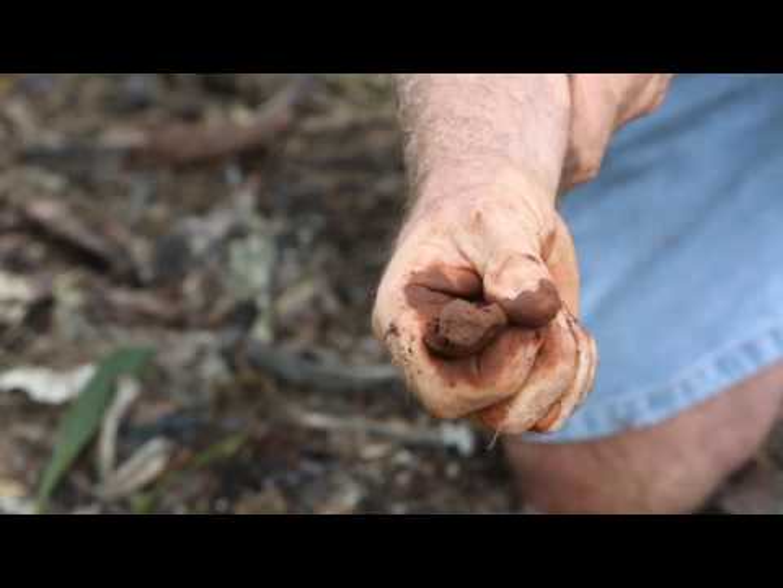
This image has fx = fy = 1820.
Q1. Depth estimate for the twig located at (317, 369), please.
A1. Close to 1325mm.

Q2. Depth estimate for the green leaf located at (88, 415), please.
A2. Close to 1228mm.

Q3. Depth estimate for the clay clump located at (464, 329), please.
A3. Close to 791mm.

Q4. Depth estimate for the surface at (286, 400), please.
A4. Close to 1310mm.

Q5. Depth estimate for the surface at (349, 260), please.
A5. Close to 1467mm.

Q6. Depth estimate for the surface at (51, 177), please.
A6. Close to 1576mm.

